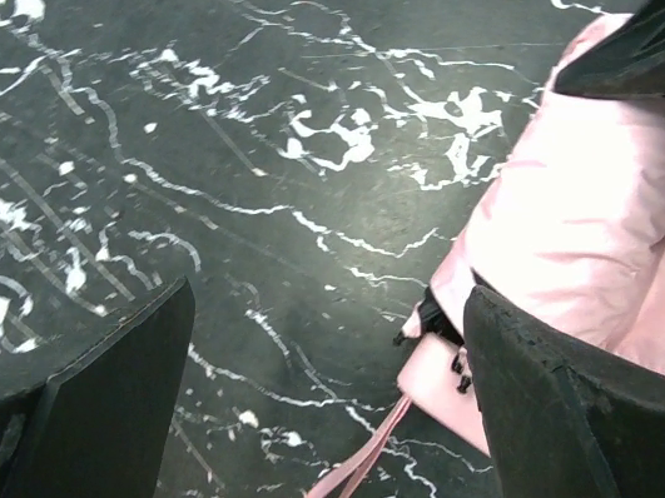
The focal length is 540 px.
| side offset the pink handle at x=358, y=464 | 14 mm right. |
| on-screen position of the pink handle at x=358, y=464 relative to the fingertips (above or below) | Below. |
